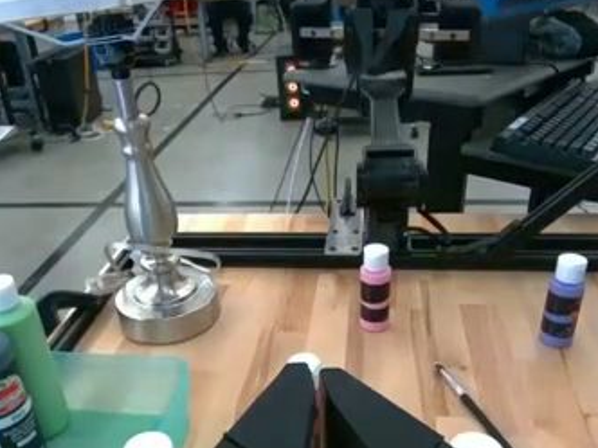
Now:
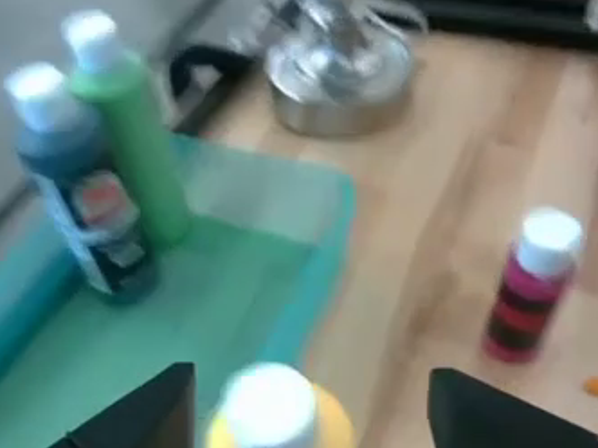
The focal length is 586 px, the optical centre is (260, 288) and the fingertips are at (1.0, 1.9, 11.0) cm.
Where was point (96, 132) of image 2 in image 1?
[7, 347]
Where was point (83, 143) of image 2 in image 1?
out of view
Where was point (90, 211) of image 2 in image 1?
[0, 403]
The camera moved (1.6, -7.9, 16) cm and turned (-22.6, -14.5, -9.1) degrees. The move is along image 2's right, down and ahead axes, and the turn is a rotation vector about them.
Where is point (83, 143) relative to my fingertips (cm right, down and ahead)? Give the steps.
Match in image 1: out of view, so can't triangulate
Estimated depth ≈ 31.0 cm
Right of the camera = (x - centre x) · depth / focal length = (83 - 260) · 31.0 / 586 = -9.4 cm
Down from the camera = (y - centre y) · depth / focal length = (143 - 288) · 31.0 / 586 = -7.7 cm
From the fingertips = (right, down, depth) - fingertips = (-9.4, -7.7, 31.0) - (1.0, 1.9, 11.0) = (-10.4, -9.6, 20.0) cm
Between the fingers? no
